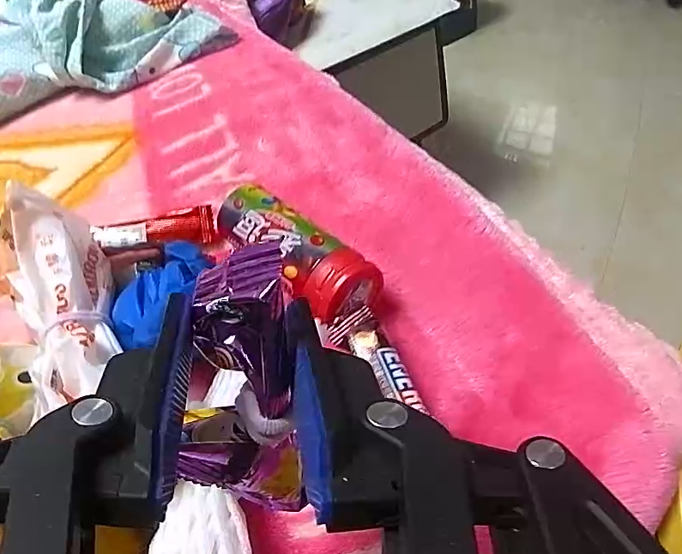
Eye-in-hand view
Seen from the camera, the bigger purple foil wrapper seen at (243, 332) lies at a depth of 11.4 centimetres.
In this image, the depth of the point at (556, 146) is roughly 113.8 centimetres.
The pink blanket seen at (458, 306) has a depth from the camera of 23.5 centimetres.
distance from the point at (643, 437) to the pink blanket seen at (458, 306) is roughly 10.4 centimetres
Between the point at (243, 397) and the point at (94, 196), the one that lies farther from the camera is the point at (94, 196).
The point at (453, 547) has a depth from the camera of 6.2 centimetres.
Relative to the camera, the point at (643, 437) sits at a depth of 17.7 centimetres.
